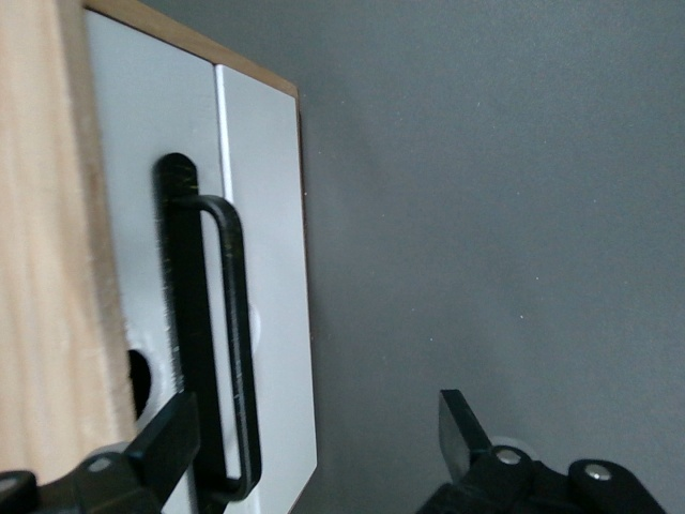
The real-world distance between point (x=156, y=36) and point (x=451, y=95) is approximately 205 mm.
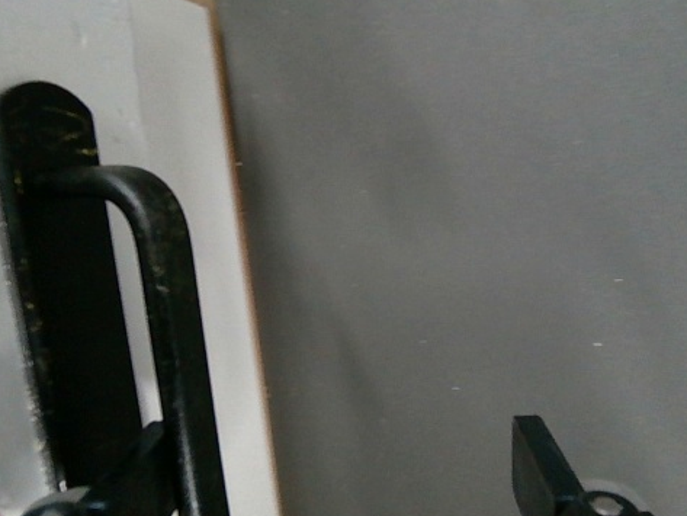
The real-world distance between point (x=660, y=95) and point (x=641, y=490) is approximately 186 mm.
